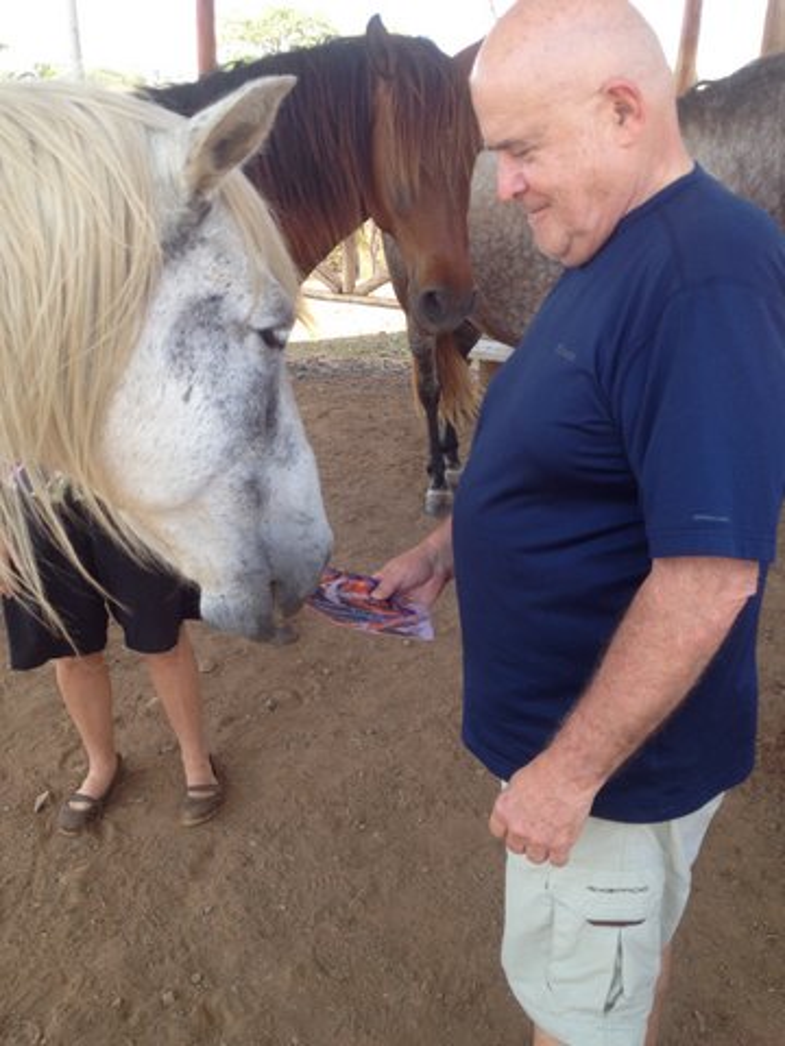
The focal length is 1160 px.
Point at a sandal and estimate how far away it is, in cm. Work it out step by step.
Location: (86, 807)
Edge pixels: (59, 831), (121, 772)
Span in the image = √((121 - 59)² + (831 - 772)²) = 86 px
Real span ≈ 20.0 cm
Depth = focal length · real span / span in the image = 1160 · 20.0 / 86 = 269.8 cm
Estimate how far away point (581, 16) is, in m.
1.62
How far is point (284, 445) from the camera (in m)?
1.96
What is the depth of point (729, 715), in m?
1.81
